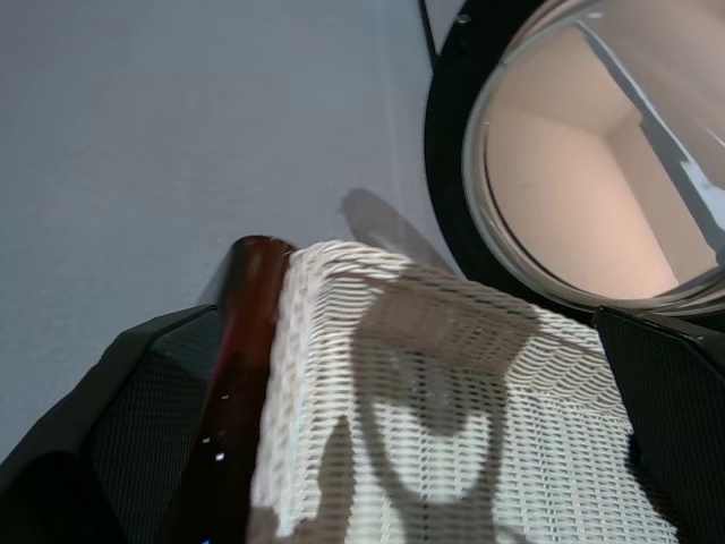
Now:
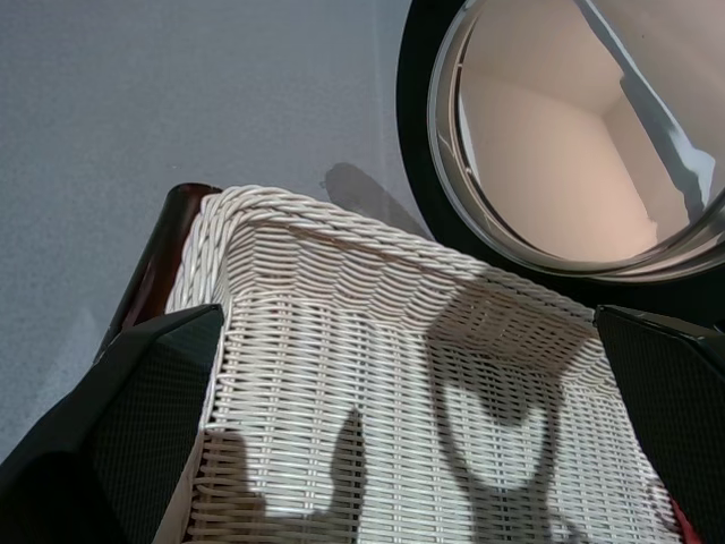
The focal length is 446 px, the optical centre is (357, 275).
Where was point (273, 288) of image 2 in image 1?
[341, 330]
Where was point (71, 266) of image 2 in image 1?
[103, 294]
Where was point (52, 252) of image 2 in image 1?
[85, 279]
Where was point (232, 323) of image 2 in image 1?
[307, 364]
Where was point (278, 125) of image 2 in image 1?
[296, 152]
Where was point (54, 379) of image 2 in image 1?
hidden
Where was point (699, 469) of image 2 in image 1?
on the gripper
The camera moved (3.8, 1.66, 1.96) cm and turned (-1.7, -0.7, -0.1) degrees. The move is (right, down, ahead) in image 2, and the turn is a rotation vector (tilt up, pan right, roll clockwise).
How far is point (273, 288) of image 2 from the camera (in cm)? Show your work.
In image 1: (341, 330)
Lens distortion: small
Without the rotation = (341, 330) rotated by (1.7, 0.7, 0.1) degrees = (346, 317)
Shift in x = 346 - 273 = 73 px
Pixels from centre = 346 - 357 = -11 px
Depth = (focal length * move right - pixels from centre * move ahead) / shift = (446 * 3.8 - (-11) * 1.96) / 73 = (1694.8 - (-21.56)) / 73 = 1716.36 / 73 = 23.5 cm
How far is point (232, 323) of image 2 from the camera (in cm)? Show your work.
In image 1: (307, 364)
Lens distortion: small
Without the rotation = (307, 364) rotated by (1.7, 0.7, 0.1) degrees = (313, 350)
Shift in x = 313 - 232 = 81 px
Pixels from centre = 313 - 357 = -44 px
Depth = (focal length * move right - pixels from centre * move ahead) / shift = (446 * 3.8 - (-44) * 1.96) / 81 = (1694.8 - (-86.24)) / 81 = 1781.04 / 81 = 22.0 cm
